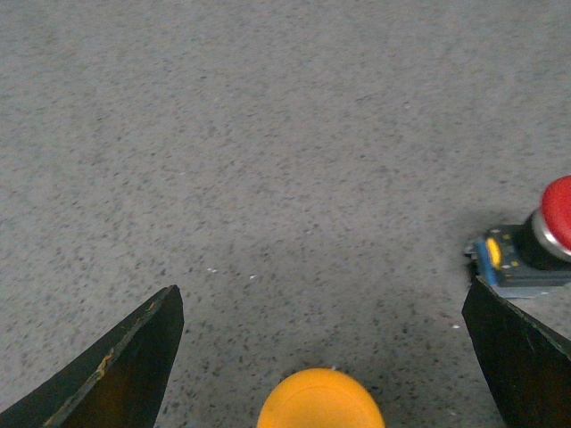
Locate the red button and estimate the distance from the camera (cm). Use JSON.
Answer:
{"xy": [540, 254], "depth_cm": 15.0}

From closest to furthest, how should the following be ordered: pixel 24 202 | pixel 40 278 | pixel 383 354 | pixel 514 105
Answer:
pixel 383 354
pixel 40 278
pixel 24 202
pixel 514 105

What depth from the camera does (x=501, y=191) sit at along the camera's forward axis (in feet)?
0.731

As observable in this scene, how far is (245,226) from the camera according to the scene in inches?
8.49

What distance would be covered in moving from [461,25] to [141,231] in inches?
12.56

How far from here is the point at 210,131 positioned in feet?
0.829

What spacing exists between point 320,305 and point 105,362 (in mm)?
136

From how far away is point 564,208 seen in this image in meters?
0.135

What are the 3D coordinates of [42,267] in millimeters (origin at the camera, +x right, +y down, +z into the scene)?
(-140, 28, 204)

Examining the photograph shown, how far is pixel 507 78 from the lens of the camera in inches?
10.89

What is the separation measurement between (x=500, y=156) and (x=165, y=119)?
23.4 cm

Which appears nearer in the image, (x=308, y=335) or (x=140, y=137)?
(x=308, y=335)

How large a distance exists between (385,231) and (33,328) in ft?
0.663

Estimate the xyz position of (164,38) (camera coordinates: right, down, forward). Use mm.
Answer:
(-105, -157, 306)

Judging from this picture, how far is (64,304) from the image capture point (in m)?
0.193

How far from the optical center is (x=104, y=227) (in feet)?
0.709

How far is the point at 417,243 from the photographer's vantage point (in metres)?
0.209

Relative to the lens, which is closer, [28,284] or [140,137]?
[28,284]
